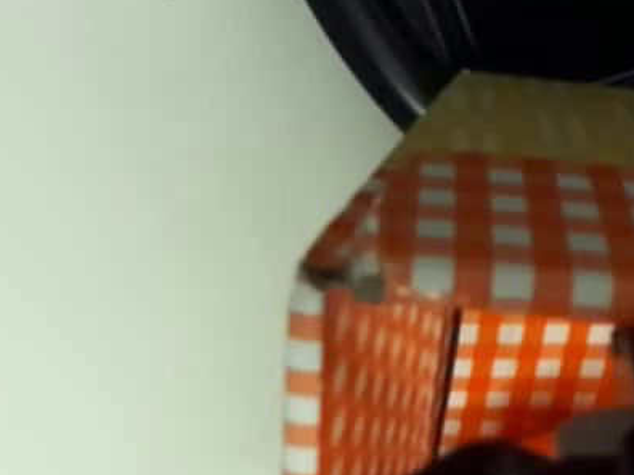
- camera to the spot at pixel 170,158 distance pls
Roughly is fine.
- roughly 308 millimeters
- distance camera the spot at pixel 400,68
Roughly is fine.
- roughly 256 millimeters
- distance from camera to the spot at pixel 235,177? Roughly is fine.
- roughly 307 millimeters
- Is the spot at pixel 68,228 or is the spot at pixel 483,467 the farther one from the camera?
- the spot at pixel 68,228
